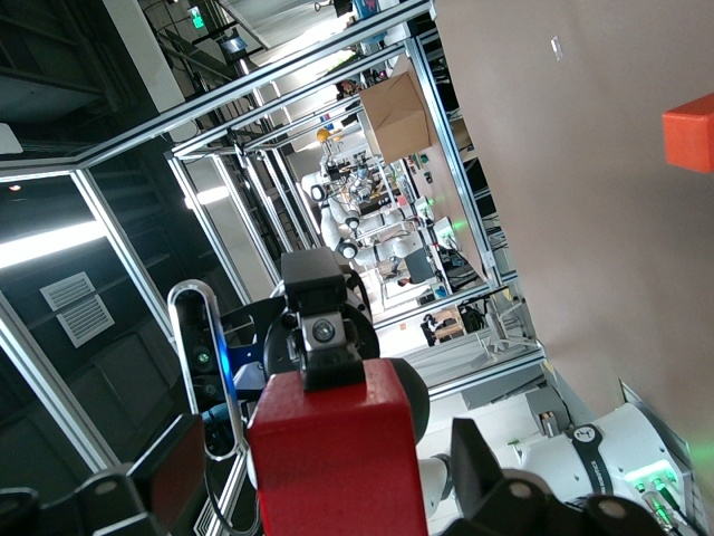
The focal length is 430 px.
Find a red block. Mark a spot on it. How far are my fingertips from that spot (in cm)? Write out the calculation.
Where the fingertips would meet: pixel (331, 427), depth ≈ 16.4 cm
Red block: pixel (333, 451), depth ≈ 13.1 cm
Forward = object depth − fingertip depth = 13.1 − 16.4 = -3.3 cm
Right of the fingertips ≈ 0.3 cm
Down from the fingertips ≈ -0.5 cm
Total distance = √(forward² + right² + down²) = √((-3.3)² + 0.3² + (-0.5)²) = 3.4 cm
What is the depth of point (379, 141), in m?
2.211
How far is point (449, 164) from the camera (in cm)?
206.8
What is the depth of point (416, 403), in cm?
27.0
